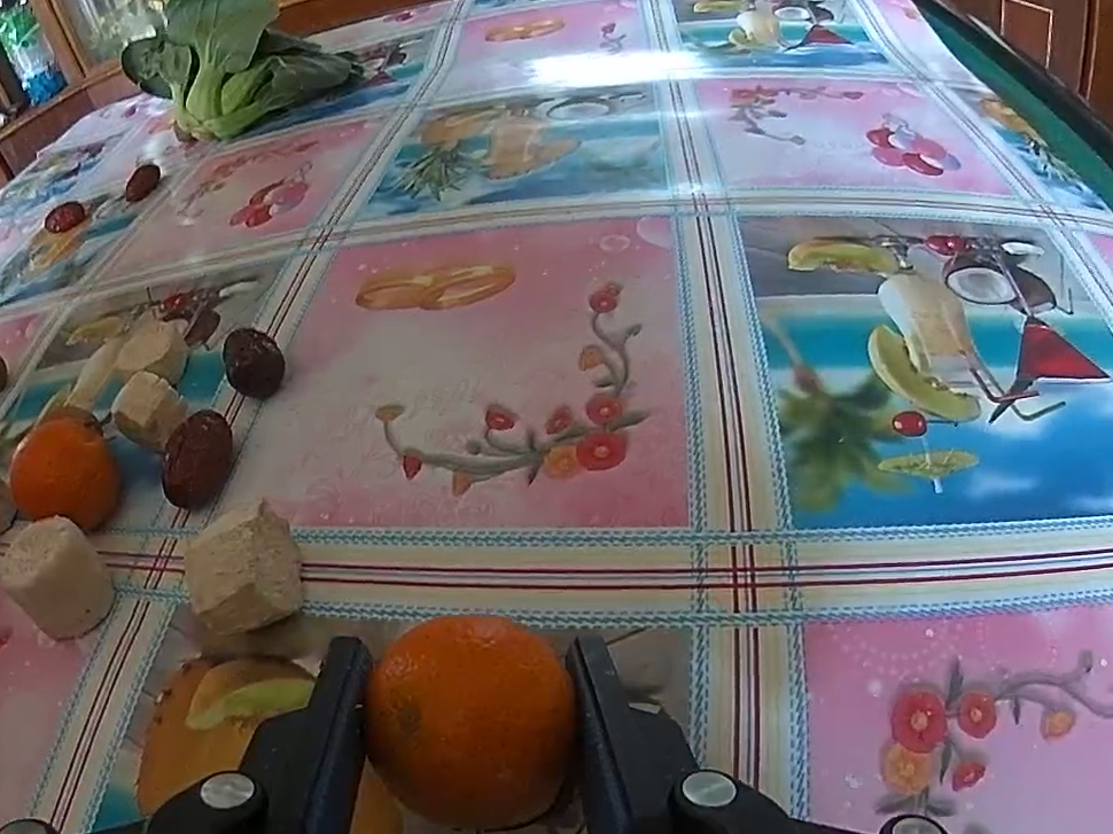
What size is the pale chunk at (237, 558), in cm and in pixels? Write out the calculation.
Real span ≈ 2.6 cm
Endpoints: (223, 514), (261, 629)
Apparent span = √((261 − 223)² + (629 − 514)²) = 121 px
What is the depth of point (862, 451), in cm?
14.5
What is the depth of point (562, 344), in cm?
19.2
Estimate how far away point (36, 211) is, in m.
0.445
